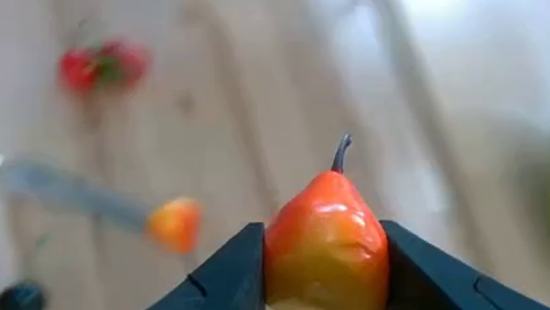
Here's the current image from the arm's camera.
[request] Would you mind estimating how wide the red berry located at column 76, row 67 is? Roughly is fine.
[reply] approx. 23 mm
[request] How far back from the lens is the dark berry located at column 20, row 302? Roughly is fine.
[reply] approx. 234 mm
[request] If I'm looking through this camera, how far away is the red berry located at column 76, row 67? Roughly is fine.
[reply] approx. 281 mm
